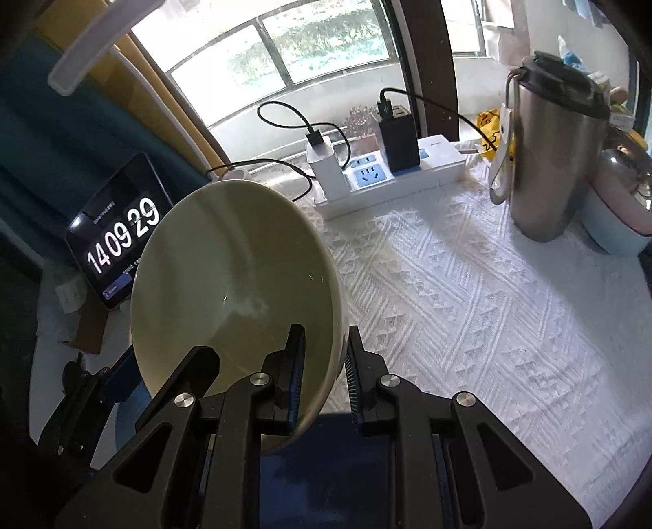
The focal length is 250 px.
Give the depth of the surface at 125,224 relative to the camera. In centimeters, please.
29.7 centimeters.
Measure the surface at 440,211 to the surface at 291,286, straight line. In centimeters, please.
Estimated: 18.9 centimeters.
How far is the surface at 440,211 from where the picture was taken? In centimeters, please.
Close to 24.3 centimeters.
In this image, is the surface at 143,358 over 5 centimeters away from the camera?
Yes.
